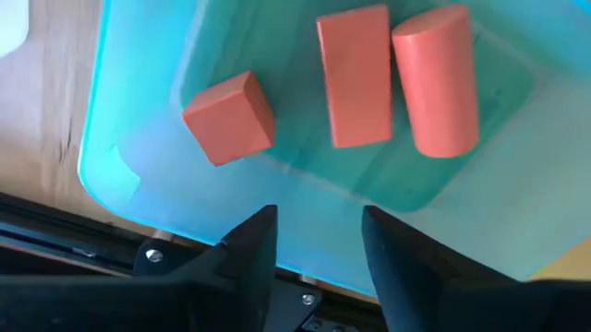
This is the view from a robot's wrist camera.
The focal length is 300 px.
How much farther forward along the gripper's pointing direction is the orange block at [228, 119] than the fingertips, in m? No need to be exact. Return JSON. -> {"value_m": 0.03}
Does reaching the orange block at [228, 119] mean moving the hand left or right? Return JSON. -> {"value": "left"}
